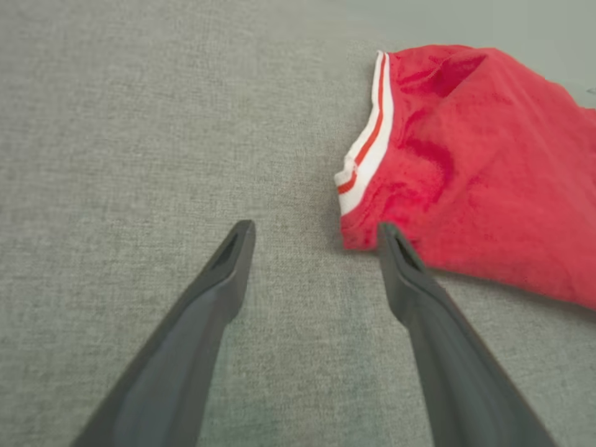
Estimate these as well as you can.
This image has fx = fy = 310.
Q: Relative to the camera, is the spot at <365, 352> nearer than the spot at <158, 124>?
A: Yes
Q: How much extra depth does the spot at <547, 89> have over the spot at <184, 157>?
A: 6.3 cm
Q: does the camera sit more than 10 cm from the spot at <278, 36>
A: Yes
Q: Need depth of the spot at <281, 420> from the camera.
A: 10.7 cm
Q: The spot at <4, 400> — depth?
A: 8.9 cm
